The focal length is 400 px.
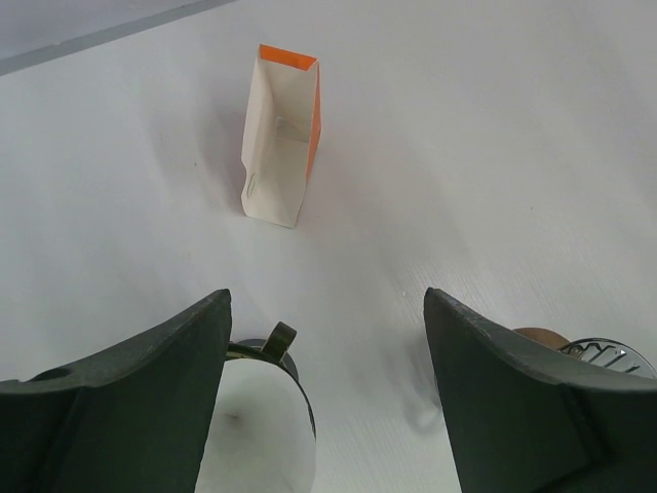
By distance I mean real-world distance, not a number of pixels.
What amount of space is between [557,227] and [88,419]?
524 mm

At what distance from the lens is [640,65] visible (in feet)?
1.742

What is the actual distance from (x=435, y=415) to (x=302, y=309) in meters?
0.184

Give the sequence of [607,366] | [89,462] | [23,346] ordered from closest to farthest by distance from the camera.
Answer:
[89,462] → [607,366] → [23,346]

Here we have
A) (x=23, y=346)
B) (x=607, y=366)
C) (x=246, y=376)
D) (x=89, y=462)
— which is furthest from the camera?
(x=23, y=346)

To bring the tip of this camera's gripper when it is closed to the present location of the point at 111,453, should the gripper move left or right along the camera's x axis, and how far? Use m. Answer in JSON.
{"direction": "left", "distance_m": 0.037}

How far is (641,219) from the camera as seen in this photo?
1.618ft

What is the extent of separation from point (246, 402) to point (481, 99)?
1.501 feet

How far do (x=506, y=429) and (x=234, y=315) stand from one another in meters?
0.378

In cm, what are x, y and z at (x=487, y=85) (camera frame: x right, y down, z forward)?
(19.7, -20.8, 50.5)

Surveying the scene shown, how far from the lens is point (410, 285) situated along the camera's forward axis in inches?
17.82

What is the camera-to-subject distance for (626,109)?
51.8cm

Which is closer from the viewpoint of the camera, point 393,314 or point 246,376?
point 246,376

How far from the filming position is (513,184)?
485 millimetres

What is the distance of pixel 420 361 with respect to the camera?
43.9 cm

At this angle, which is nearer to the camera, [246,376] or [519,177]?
[246,376]

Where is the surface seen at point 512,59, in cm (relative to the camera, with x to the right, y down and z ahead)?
(23.4, -24.7, 51.5)

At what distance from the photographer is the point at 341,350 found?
43.4cm

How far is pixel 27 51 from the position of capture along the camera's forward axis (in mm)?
462

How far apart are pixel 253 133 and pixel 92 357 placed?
1.028ft

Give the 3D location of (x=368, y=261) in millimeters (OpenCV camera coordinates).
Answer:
(41, 13, 453)

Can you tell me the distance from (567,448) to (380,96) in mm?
481

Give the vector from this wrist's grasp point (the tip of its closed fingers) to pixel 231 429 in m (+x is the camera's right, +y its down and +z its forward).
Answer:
(-0.053, 0.080, 0.067)

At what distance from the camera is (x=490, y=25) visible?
0.521 meters

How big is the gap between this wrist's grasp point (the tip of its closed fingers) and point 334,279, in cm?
29.7

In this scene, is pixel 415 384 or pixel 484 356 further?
pixel 415 384

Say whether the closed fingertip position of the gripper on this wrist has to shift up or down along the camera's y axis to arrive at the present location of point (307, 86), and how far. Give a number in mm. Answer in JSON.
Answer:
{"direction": "up", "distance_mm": 167}
